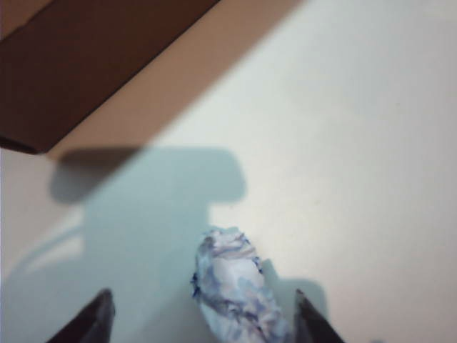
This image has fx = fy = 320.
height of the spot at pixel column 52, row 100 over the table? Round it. 3 cm
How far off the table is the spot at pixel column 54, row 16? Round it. 6 cm
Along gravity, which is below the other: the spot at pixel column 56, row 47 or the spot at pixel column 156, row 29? the spot at pixel column 156, row 29
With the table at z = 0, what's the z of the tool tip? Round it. 5 cm
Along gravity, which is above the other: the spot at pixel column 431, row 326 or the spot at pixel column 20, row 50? the spot at pixel column 20, row 50
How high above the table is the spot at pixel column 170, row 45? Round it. 0 cm
